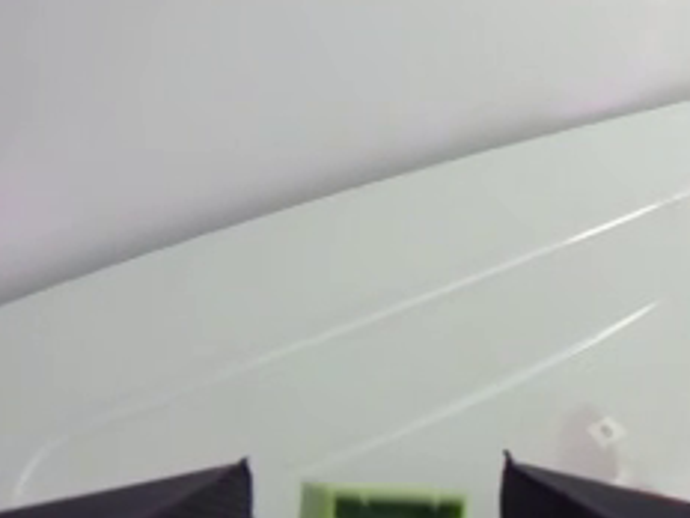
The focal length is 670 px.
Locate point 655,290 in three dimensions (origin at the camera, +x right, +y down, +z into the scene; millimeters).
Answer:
(107, 10, 215)

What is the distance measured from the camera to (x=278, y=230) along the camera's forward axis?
18.94 inches

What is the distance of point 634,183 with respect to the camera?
1.675ft

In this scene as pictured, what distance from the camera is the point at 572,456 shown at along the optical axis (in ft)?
1.07

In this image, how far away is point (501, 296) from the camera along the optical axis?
42.1 cm

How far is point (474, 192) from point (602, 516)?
0.45 m

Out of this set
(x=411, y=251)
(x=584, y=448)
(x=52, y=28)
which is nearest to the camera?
(x=584, y=448)

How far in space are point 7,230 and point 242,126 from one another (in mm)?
179

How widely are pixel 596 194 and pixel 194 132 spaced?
0.30 m

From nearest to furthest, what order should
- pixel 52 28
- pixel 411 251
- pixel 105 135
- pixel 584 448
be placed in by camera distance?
pixel 584 448, pixel 52 28, pixel 105 135, pixel 411 251

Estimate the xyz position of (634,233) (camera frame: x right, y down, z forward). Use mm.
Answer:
(91, -9, 198)

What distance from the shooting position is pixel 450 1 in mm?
469

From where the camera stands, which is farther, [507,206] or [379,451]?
[507,206]

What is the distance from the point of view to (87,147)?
41.7cm

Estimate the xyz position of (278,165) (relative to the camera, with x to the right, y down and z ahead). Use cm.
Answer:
(-4.9, -6.9, 49.3)

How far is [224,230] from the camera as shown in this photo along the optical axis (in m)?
0.49

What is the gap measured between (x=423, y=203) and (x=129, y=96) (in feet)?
0.74

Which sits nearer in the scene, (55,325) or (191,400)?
(191,400)

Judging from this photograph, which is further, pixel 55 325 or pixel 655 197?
pixel 655 197

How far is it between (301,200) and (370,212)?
0.06 meters

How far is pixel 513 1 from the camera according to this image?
49.2 centimetres

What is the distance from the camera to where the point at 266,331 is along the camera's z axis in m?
0.41

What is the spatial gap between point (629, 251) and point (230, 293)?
0.29 metres
